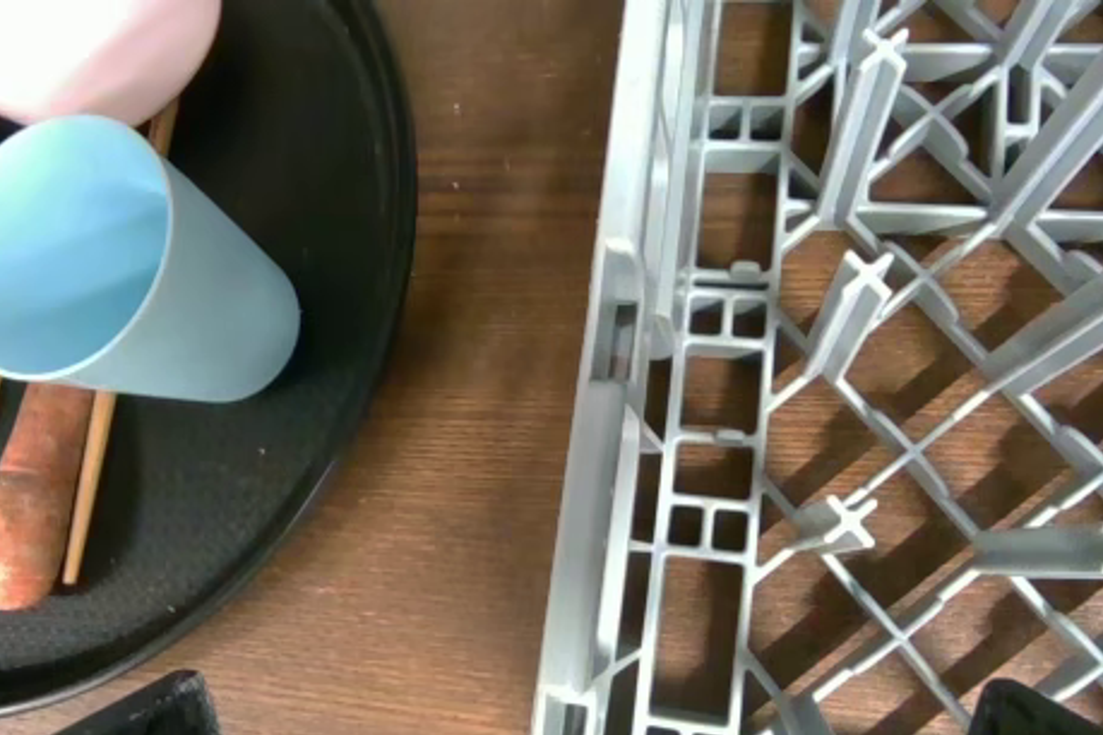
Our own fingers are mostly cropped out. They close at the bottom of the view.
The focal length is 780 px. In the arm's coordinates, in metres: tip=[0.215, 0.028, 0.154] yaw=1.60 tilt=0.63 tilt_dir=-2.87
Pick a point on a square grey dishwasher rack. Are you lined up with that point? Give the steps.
Square grey dishwasher rack: pixel (964, 452)
Where the gripper would land, going straight down: (665, 630)
Offset right in the picture ≈ 0.095 m
Offset up in the picture ≈ 0.056 m
Picture right, in the arm's axes = (cos(yaw), sin(yaw)) = (cos(1.60), sin(1.60)) = (-0.029, 1.000)
Picture up, in the arm's axes = (-sin(yaw), cos(yaw)) = (-1.000, -0.029)
Move = offset right × picture right + offset up × picture up = 0.095 × (-0.029, 1.000) + 0.056 × (-1.000, -0.029) = (-0.059, 0.093) m
Target = tip + move = (0.215, 0.028) + (-0.059, 0.093) = (0.156, 0.121) m
Distance to move = √((-0.059)² + 0.093²) = 0.110 m
Lined up (within 0.02 m)? 0.110 ≥ 0.02, so no
